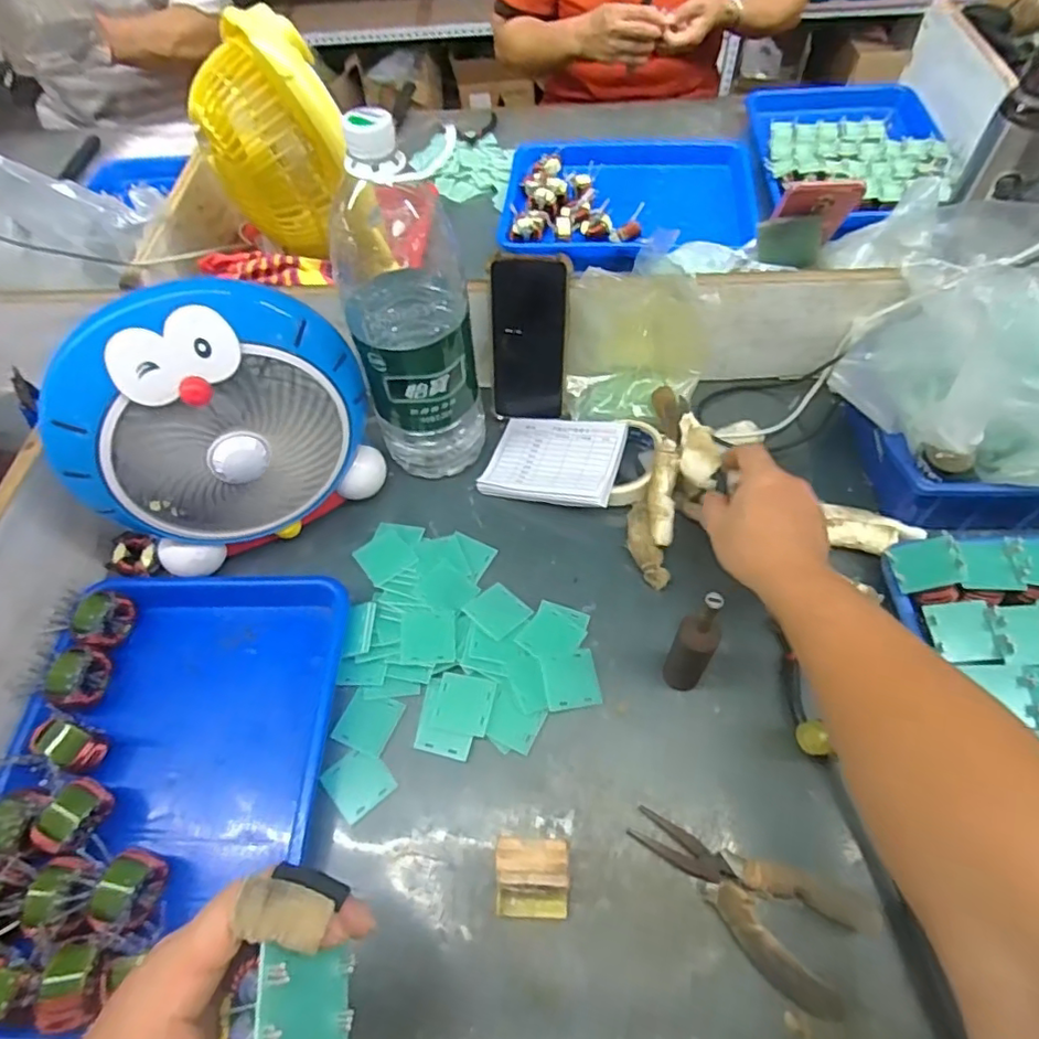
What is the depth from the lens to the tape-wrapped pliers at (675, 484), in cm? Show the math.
Opposite edges: (688, 407), (652, 588)
Physical span parallel to the image plane ≈ 17.2 cm
Span in pixels = sqrt((688 - 652)^2 + (588 - 407)^2) = 185 px
Focal length ≈ 630 px
Depth = focal length * physical span / span in pixels = 630 * 17.2 / 185 = 58.6 cm
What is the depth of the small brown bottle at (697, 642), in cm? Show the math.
Opposite edges: (716, 593), (676, 690)
Physical span parallel to the image plane ≈ 7.8 cm
Span in pixels = sqrt((716 - 676)^2 + (690 - 593)^2) = 105 px
Depth = focal length * physical span / span in pixels = 630 * 7.8 / 105 = 46.8 cm
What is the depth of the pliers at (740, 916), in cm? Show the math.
Opposite edges: (627, 830), (877, 931)
Physical span parallel to the image plane ≈ 18.1 cm
Span in pixels = sqrt((877 - 627)^2 + (931 - 830)^2) = 270 px
Depth = focal length * physical span / span in pixels = 630 * 18.1 / 270 = 42.2 cm
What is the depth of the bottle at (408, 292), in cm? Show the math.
Opposite edges: (382, 108), (420, 478)
Physical span parallel to the image plane ≈ 31.7 cm
Span in pixels = sqrt((420 - 382)^2 + (478 - 108)^2) = 372 px
Depth = focal length * physical span / span in pixels = 630 * 31.7 / 372 = 53.7 cm
